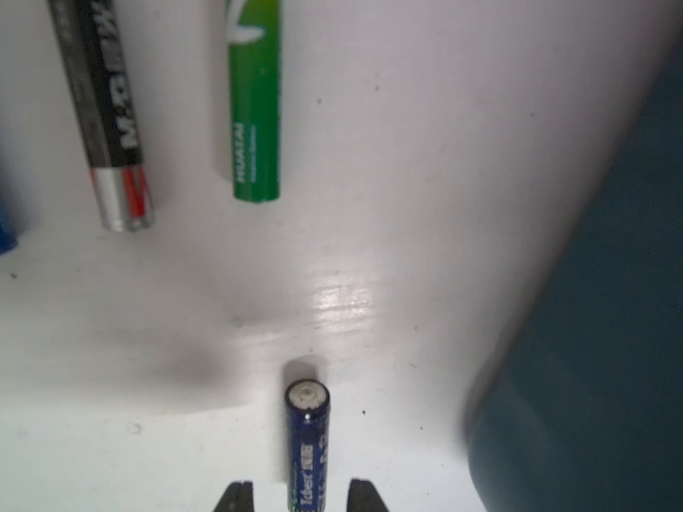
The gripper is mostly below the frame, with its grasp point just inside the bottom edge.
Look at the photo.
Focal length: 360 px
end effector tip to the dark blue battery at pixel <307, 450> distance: 1.4 centimetres.
